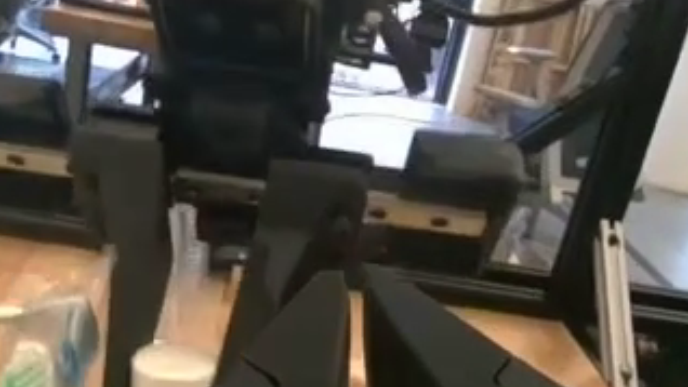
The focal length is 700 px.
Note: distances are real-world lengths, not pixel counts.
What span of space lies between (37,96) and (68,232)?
0.43 meters

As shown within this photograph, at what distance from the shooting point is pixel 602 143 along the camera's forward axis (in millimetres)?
618

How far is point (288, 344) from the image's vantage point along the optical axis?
0.08 metres

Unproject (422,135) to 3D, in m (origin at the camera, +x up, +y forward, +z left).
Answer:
(0.018, 0.222, -0.024)

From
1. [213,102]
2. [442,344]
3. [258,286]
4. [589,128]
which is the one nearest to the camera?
[442,344]

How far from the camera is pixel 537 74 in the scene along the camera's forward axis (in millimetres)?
3981

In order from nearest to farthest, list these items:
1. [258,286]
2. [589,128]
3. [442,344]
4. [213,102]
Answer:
[442,344]
[258,286]
[213,102]
[589,128]

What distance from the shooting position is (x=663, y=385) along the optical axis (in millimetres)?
693

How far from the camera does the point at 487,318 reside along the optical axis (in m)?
0.65

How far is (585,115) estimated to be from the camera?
60.6cm

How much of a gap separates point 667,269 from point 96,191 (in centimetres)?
337.3

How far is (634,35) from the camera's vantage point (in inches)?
23.02

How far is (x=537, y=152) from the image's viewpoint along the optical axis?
0.61m

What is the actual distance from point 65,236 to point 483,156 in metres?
0.49

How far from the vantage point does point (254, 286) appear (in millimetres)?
195

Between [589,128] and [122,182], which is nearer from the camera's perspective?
[122,182]

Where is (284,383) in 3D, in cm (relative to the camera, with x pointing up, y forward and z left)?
(-1.8, 6.8, 0.6)

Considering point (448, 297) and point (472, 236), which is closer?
point (472, 236)

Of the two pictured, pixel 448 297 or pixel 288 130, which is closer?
pixel 288 130

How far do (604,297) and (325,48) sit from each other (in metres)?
0.48

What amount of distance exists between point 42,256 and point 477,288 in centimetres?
39.1

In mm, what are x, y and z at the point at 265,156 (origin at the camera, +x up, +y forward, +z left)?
(12, 228, 26)

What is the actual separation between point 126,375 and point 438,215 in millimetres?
108
